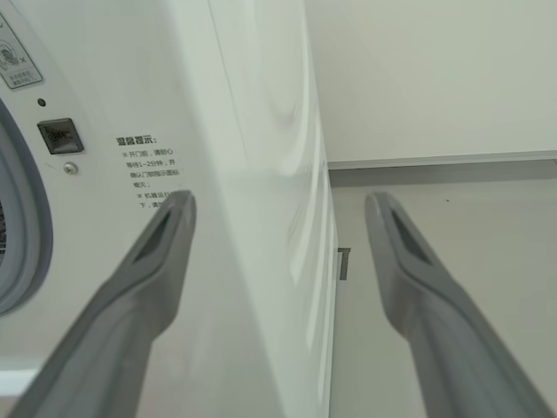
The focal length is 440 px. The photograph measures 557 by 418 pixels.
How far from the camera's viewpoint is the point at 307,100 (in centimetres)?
59.4

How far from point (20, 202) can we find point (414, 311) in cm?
28.8

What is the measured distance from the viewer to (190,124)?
22.2cm

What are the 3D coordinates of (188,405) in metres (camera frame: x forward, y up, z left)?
(0.374, -0.168, 0.080)

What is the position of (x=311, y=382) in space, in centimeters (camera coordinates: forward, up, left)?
(47.3, -18.4, -3.2)

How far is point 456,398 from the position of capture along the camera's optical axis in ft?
0.214

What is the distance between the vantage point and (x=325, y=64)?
85.2cm

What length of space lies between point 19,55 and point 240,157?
13.8 centimetres

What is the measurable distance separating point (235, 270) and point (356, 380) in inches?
17.38

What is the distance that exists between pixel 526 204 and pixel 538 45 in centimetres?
30.7

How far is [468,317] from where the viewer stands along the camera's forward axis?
78mm

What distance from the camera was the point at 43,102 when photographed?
24.4 cm

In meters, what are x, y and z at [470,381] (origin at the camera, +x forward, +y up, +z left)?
(0.067, -0.026, -0.028)

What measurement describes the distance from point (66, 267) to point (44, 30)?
0.612ft

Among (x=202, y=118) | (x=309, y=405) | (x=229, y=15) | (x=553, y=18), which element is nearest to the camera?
(x=202, y=118)

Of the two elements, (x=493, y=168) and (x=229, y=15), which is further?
(x=493, y=168)

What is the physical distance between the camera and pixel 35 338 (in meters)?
0.387

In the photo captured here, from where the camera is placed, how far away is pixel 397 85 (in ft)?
2.811

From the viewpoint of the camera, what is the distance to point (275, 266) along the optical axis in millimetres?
349

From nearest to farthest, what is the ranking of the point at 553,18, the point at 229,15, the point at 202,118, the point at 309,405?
1. the point at 202,118
2. the point at 229,15
3. the point at 309,405
4. the point at 553,18

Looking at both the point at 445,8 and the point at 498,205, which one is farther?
the point at 498,205

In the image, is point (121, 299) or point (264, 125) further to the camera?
point (264, 125)

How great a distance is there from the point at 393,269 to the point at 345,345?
636mm
